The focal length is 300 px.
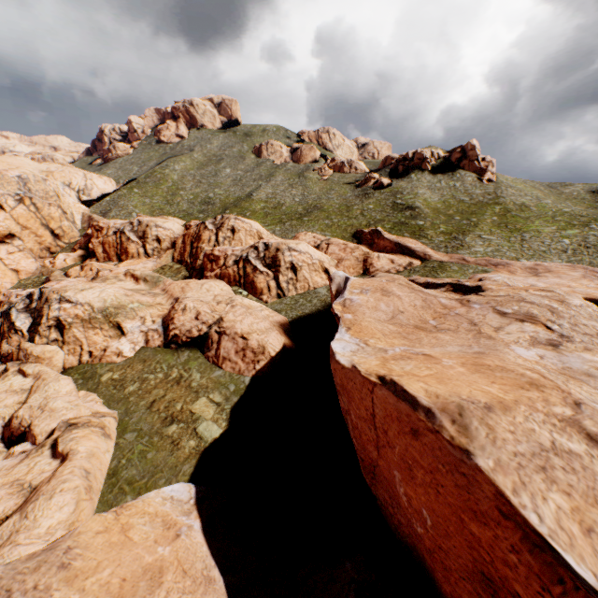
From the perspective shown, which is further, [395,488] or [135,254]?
[135,254]

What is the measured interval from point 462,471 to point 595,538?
305 centimetres

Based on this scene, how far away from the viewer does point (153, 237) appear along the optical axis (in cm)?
5534

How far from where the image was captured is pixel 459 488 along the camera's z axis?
8.91 m

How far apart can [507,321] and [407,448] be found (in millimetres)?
13988

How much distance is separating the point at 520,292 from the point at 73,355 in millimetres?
41032

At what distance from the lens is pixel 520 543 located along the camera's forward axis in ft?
24.3

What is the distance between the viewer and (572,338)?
57.3ft

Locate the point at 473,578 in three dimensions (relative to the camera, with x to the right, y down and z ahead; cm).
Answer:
(538, 864, 923)

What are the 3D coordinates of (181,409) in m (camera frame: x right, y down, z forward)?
(-9.43, 8.90, 24.05)

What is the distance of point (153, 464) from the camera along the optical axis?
20.0 m

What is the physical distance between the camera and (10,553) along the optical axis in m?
12.0

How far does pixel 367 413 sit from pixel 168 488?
12.7 m

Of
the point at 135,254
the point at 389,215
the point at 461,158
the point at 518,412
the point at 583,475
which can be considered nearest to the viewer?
the point at 583,475

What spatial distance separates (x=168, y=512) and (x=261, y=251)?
103 ft

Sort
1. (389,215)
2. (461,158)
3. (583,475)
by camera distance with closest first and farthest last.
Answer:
(583,475)
(389,215)
(461,158)

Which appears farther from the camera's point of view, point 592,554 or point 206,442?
point 206,442

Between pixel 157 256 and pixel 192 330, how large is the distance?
2776cm

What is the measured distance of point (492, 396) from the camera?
11.1 m

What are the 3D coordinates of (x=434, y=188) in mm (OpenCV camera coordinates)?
(30847, -25297, 68312)

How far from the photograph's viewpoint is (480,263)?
126 ft

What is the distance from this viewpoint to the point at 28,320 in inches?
1240

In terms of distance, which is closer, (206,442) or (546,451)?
(546,451)
